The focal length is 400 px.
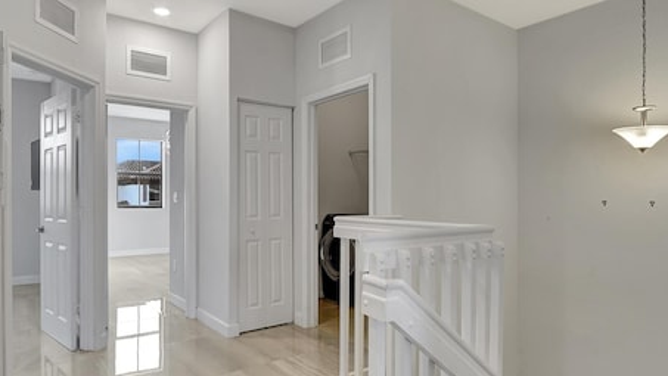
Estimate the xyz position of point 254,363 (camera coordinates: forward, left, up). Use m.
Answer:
(2.97, 0.62, -1.34)

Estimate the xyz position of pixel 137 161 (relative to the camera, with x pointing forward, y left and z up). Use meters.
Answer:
(7.71, 4.02, 0.54)

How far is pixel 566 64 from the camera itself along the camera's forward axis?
13.1 feet

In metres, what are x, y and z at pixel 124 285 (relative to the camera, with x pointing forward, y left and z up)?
(5.15, 2.89, -1.34)

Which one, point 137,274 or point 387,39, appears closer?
point 387,39

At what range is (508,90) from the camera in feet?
13.8

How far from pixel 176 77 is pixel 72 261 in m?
1.96

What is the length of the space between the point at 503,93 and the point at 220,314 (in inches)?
137

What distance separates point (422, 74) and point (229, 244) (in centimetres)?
219

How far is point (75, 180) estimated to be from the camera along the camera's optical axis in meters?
3.01

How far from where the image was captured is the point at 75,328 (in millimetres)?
2992

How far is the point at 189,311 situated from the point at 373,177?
235 centimetres

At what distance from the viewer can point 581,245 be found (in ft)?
12.7

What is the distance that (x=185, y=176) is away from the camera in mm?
4032

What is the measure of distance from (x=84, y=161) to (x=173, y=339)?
1.69 meters

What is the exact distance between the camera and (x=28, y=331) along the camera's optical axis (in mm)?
3363

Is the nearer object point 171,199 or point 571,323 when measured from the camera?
point 571,323

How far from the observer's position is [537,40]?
13.8 ft

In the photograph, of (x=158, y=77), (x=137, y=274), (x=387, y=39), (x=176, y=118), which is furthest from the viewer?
(x=137, y=274)

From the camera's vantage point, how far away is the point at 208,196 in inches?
148

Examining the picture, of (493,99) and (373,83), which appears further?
(493,99)

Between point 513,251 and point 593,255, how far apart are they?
67 centimetres

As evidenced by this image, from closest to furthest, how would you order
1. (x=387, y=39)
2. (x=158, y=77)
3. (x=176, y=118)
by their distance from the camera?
(x=387, y=39), (x=158, y=77), (x=176, y=118)
